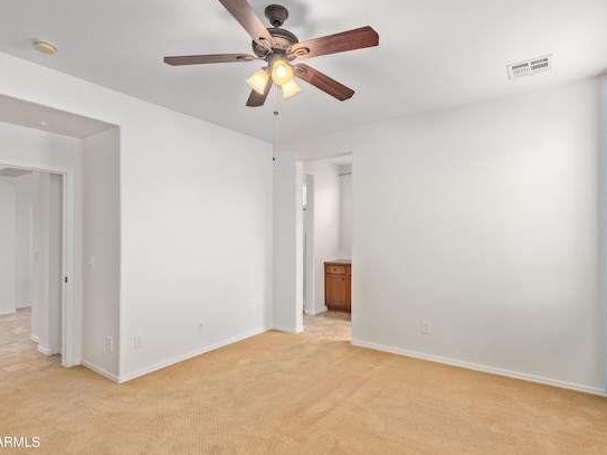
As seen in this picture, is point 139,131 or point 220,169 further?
point 220,169

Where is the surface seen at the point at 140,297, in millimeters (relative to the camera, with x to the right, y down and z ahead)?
(-1581, 683, 3558)

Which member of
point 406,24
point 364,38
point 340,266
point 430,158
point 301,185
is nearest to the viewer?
point 364,38

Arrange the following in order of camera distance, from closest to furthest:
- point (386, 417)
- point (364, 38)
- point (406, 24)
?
1. point (364, 38)
2. point (406, 24)
3. point (386, 417)

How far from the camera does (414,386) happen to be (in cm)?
316

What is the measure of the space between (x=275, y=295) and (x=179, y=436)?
2754mm

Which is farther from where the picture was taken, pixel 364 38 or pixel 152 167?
pixel 152 167

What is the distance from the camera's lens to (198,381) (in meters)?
3.34

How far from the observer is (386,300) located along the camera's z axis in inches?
161

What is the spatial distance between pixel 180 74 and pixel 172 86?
0.30 m

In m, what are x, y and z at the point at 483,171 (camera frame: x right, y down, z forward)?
(1.79, -0.56, 3.49)

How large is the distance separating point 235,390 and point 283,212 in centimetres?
256

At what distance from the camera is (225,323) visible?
14.5 feet

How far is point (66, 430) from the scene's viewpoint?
8.35 feet

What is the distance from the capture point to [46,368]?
371 centimetres

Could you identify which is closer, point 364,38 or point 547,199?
point 364,38

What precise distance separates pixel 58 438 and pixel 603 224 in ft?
14.4

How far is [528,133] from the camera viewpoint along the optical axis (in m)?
3.24

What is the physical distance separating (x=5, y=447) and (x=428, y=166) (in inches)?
162

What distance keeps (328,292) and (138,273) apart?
3451 millimetres

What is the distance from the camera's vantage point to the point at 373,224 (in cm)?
420

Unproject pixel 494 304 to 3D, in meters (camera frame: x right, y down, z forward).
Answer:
(1.85, 0.75, 3.40)

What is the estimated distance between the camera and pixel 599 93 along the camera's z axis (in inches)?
114
